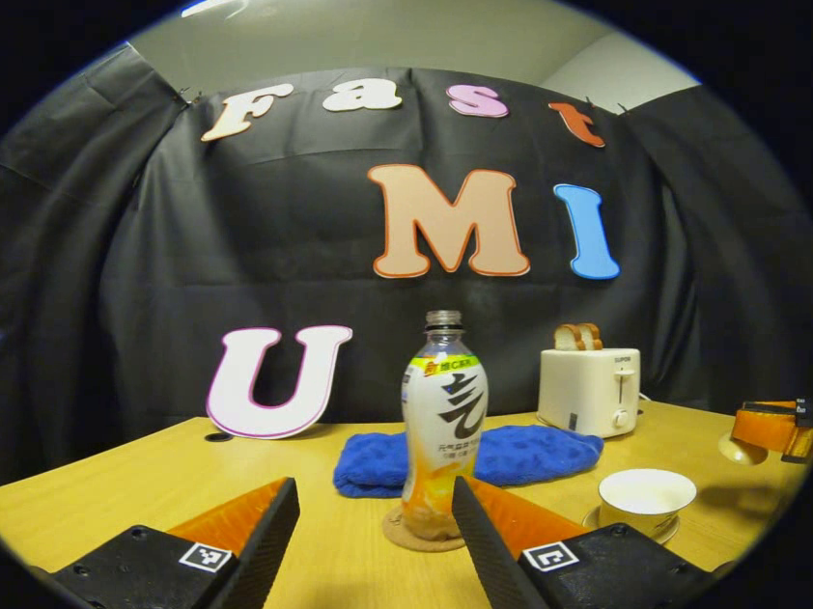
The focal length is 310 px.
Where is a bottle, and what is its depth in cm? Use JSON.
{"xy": [444, 391], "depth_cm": 19.4}
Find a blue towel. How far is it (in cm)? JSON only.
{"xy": [526, 454], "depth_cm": 35.1}
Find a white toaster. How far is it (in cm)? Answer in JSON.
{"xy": [591, 378], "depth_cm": 45.2}
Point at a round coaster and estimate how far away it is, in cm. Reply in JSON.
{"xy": [398, 533], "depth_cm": 24.2}
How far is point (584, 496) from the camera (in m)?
0.26
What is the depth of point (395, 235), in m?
0.68
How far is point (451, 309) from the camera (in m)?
0.71
